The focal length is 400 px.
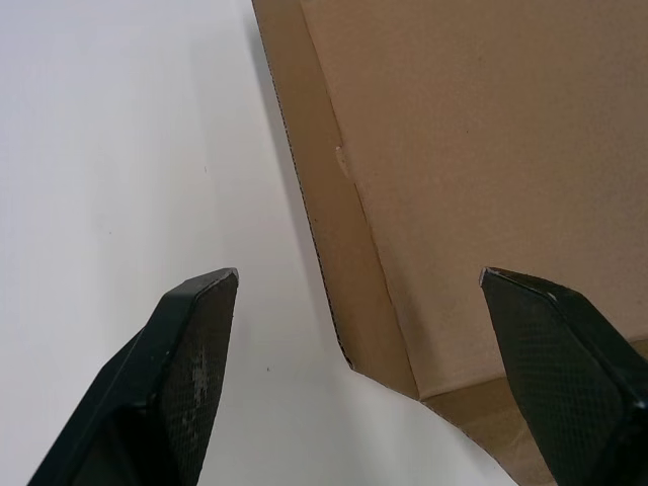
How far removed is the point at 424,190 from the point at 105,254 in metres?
0.148

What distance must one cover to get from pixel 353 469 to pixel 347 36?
190 mm

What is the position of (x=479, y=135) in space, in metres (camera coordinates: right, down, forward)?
(0.066, -0.047, 0.172)

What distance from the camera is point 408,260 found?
158 millimetres

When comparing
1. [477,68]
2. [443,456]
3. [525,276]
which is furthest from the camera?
[477,68]

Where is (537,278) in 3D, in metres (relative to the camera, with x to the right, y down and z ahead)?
(0.044, 0.007, 0.082)

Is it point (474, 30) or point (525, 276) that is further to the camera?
point (474, 30)

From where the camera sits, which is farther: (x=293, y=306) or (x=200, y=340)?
(x=293, y=306)

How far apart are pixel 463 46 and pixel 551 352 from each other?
6.37 inches

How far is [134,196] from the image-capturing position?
7.60 inches

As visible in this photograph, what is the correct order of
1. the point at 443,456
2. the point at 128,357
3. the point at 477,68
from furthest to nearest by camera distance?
the point at 477,68, the point at 443,456, the point at 128,357

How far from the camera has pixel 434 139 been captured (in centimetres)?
17.3

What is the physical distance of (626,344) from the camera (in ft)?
0.204

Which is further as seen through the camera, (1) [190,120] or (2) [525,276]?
(1) [190,120]

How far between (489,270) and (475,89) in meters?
0.116

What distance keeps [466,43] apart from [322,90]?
0.234ft

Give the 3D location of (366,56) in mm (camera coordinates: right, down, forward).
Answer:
(19, -89, 189)

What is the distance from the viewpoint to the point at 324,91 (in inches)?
7.27

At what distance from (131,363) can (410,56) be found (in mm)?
178

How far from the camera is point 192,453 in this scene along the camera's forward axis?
0.068 meters

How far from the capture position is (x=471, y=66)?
0.182m

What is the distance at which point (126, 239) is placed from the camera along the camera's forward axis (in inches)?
7.35

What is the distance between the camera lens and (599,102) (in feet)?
0.569
